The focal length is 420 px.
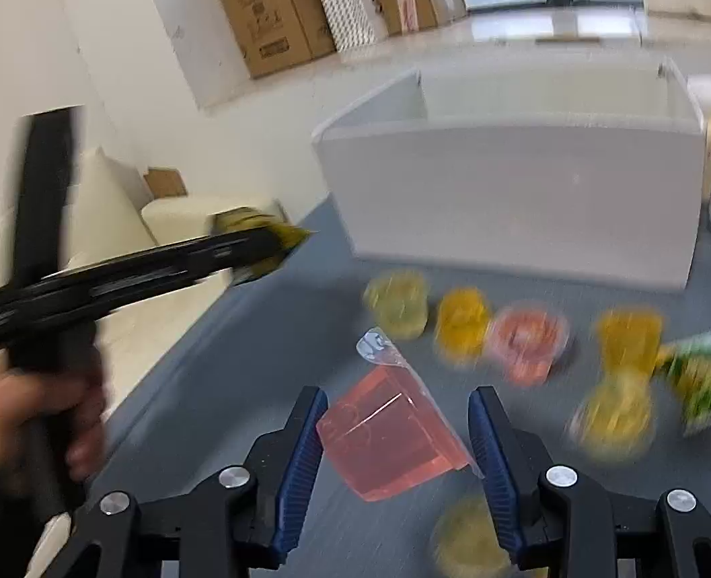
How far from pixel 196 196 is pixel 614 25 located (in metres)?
1.101

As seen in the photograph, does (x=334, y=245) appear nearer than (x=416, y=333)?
No

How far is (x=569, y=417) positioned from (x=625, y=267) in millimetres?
118

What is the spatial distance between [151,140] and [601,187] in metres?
1.235

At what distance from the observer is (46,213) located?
5.82 inches

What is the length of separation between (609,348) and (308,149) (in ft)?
2.300

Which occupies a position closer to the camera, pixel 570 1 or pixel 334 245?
pixel 334 245

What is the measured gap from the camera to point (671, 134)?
165 millimetres

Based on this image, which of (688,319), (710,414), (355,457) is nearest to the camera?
(355,457)

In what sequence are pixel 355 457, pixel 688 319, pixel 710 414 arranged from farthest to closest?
pixel 688 319
pixel 710 414
pixel 355 457

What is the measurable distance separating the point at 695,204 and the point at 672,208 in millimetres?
16

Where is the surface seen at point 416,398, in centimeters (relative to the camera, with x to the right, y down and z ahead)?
(1.5, 2.7, 9.7)

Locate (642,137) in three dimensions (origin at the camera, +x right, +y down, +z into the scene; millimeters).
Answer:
(157, -86, 178)

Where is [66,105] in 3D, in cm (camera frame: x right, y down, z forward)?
(-96.3, -59.4, 101.4)

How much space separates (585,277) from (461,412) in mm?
137

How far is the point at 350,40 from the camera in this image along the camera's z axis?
0.832 metres

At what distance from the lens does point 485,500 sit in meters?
0.177

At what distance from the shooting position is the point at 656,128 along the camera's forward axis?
0.554ft

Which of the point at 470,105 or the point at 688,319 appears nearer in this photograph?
the point at 688,319

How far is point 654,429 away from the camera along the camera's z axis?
0.540ft

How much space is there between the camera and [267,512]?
6.9cm

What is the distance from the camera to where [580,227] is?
0.784 feet

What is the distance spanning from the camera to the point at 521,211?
0.848 ft
